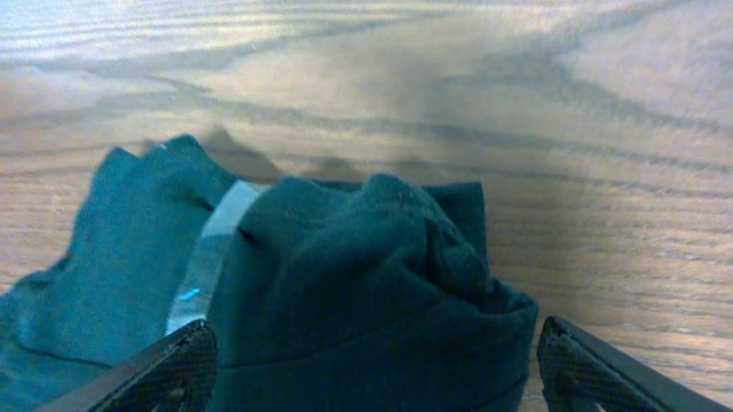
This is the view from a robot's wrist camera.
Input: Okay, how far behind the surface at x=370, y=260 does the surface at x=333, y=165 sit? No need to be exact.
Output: 6 centimetres
